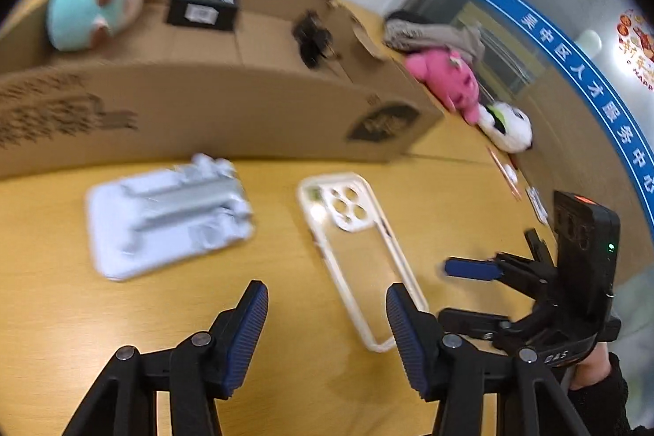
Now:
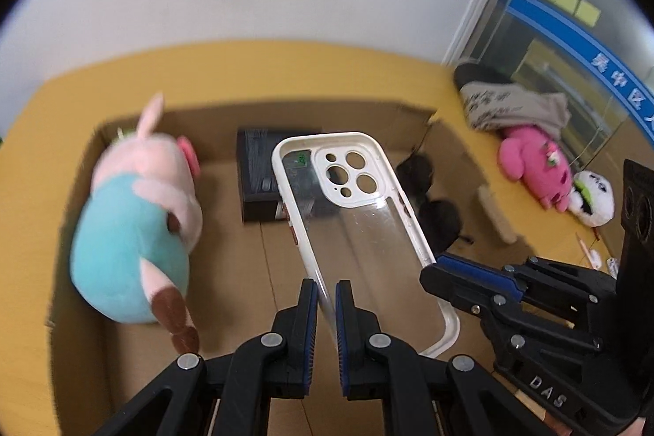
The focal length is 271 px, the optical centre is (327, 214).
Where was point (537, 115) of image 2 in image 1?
[449, 40]
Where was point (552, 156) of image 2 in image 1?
[455, 60]
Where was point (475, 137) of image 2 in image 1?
[388, 50]
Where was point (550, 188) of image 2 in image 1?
[451, 87]
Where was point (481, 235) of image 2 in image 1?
[358, 68]
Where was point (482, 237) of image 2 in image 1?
[359, 68]
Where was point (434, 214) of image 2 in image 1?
[311, 38]
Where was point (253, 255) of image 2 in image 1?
[162, 36]
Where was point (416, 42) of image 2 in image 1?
out of view
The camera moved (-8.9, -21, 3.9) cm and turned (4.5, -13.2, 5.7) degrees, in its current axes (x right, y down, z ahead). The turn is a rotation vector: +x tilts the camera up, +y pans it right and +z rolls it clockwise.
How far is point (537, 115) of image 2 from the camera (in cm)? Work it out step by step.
In image 1: (449, 40)
Lens distortion: too large to triangulate
Estimated depth ~ 43.5 cm
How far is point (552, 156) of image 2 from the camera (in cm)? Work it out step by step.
In image 1: (455, 60)
Lens distortion: too large to triangulate
Estimated depth ~ 36.6 cm
